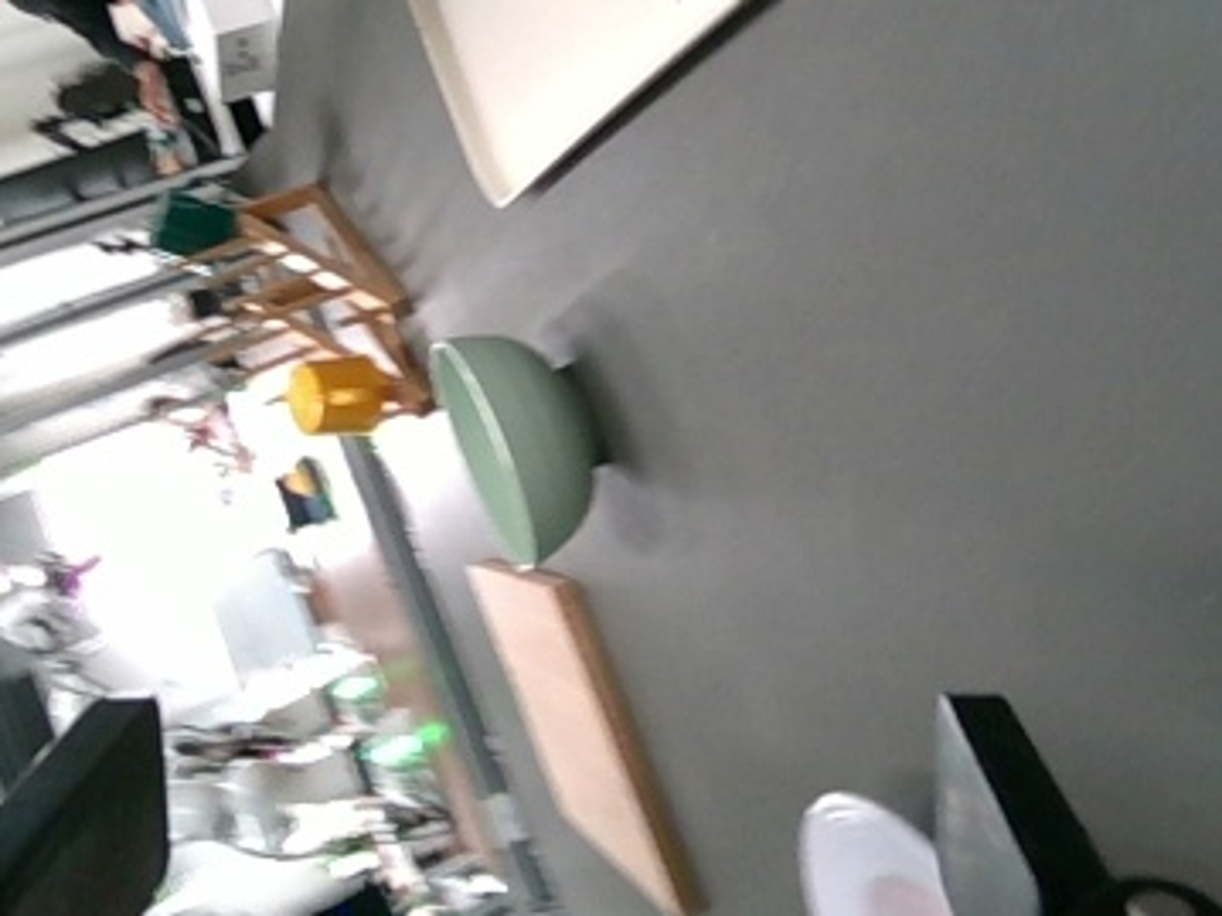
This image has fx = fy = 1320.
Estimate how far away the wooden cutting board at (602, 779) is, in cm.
92.5
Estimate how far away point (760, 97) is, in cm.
40.3
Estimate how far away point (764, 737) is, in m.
0.614
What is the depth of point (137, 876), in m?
0.145
